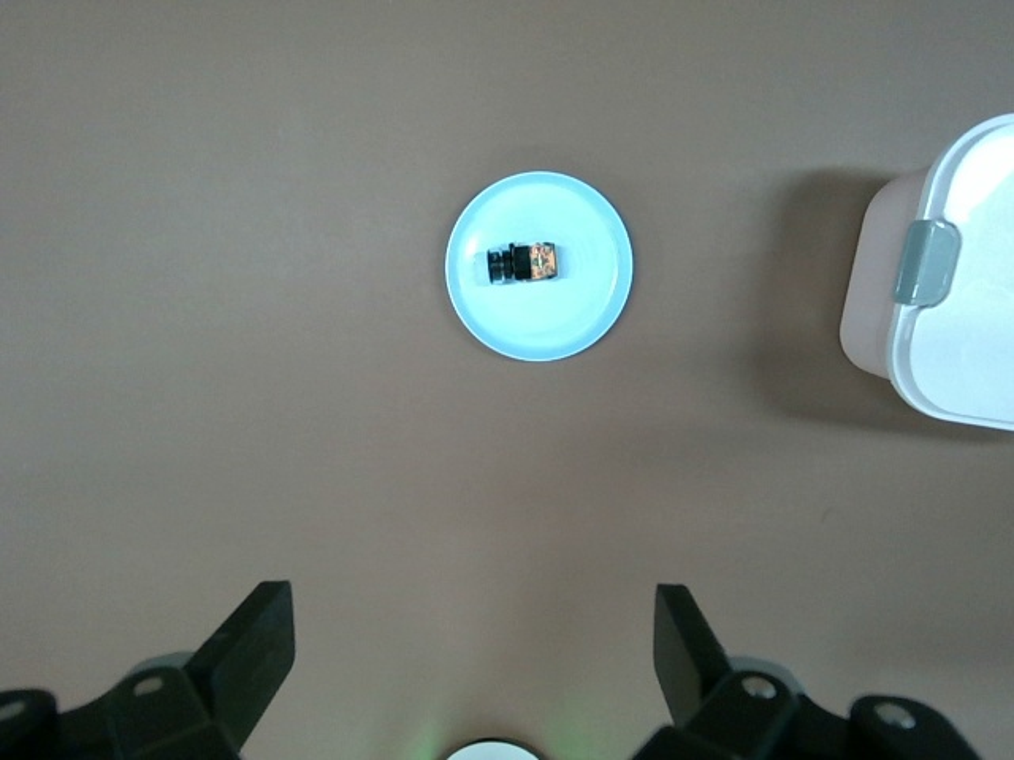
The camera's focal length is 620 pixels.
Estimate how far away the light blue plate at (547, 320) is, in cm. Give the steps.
Physical span ≈ 18.6 cm
Edge pixels: (538, 171), (538, 360)
Span in the image = 360 - 171 = 189 px
Distance = focal length × physical span / span in the image = 620 × 18.6 / 189 = 61.0 cm
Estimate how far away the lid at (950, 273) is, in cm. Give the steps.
Physical span ≈ 21.4 cm
Edge pixels: (950, 146), (950, 420)
Span in the image = 420 - 146 = 274 px
Distance = focal length × physical span / span in the image = 620 × 21.4 / 274 = 48.4 cm
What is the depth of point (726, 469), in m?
0.662
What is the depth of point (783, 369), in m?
0.643
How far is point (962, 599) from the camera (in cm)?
68.5
